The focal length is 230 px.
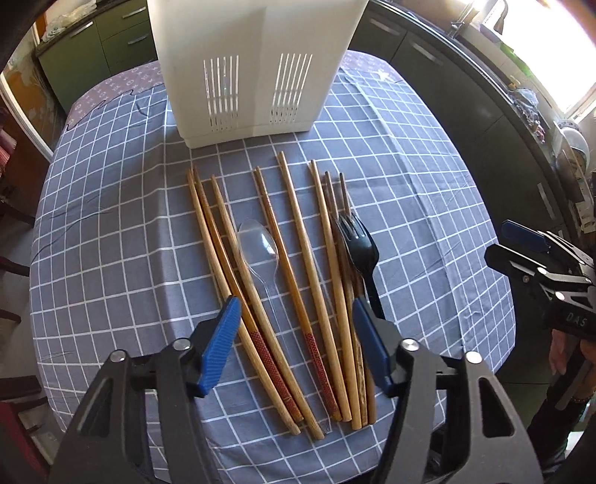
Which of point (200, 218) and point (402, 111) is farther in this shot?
point (402, 111)

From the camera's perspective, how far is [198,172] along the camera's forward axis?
0.613 ft

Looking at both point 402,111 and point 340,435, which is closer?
point 340,435

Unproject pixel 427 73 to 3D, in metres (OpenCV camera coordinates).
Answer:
(0.432, -0.561, 0.504)

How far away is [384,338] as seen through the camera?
78mm

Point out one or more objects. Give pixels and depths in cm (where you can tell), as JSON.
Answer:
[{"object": "blue checked tablecloth", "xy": [112, 231], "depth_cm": 15.6}, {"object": "clear plastic spoon", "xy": [259, 242]}, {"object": "wooden chopsticks", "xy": [303, 238], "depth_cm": 18.1}, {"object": "black plastic fork", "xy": [360, 245], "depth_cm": 17.6}, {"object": "white slotted utensil holder", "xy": [253, 67], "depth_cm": 12.5}]

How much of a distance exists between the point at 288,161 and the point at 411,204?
134mm

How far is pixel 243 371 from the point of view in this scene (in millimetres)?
147

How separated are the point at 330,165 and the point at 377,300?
0.432 feet

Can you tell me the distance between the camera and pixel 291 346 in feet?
0.520

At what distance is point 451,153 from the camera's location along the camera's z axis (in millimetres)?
270

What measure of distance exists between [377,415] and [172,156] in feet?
0.995

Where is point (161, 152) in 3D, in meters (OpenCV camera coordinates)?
(-0.133, -0.090, 0.186)

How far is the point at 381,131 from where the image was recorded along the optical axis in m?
0.244

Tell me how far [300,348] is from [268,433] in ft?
0.259

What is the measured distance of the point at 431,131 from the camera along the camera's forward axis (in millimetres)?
276

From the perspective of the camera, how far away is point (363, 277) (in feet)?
0.578

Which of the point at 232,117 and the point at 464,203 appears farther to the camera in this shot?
the point at 464,203
